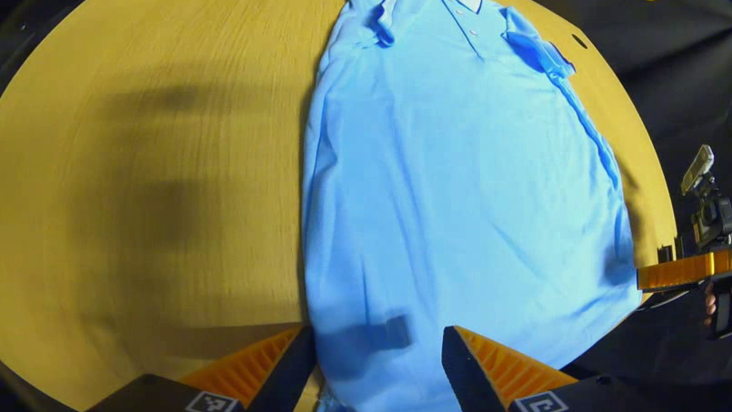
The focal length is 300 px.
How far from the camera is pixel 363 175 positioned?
0.540 ft

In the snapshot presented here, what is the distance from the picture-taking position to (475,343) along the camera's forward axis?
0.373ft

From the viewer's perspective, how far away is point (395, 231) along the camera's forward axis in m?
0.16

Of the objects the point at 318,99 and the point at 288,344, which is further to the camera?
the point at 318,99

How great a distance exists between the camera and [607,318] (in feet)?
0.68

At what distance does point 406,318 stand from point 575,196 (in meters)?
0.21

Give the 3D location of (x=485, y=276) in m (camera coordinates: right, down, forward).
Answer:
(0.077, 0.052, 0.172)

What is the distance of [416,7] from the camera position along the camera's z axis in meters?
0.24

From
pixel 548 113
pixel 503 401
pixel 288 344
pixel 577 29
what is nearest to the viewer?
pixel 503 401

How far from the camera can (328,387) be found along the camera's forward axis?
127 millimetres

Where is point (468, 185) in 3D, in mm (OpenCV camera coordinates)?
(69, -15, 187)

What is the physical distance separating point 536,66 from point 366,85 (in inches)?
9.96

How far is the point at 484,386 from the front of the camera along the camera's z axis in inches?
3.12

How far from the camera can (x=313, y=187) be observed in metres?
0.15

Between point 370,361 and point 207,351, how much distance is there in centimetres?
8.6

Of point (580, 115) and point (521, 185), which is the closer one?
point (521, 185)

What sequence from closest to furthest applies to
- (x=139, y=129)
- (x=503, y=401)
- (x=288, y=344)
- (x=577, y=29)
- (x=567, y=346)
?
(x=503, y=401)
(x=288, y=344)
(x=139, y=129)
(x=567, y=346)
(x=577, y=29)

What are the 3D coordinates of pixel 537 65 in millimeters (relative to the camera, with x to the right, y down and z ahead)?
(211, -201, 276)

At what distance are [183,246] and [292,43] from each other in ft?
0.59

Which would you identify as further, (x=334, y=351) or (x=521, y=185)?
(x=521, y=185)

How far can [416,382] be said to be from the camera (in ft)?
0.46

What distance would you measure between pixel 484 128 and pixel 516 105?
6.9 cm

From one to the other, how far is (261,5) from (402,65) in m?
0.15
